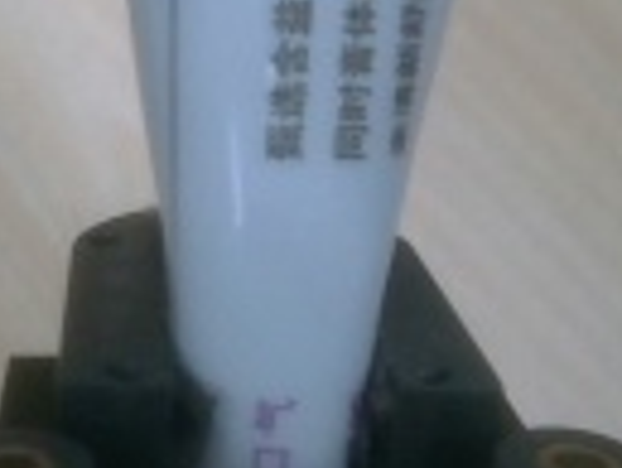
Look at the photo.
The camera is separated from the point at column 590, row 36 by 0.23 m.
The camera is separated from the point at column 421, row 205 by 0.22 m.
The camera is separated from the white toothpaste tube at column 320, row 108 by 0.07 m.
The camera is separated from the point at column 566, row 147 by 0.23 m.
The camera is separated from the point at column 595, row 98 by 0.23 m.
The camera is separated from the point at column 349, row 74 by 0.07 m.
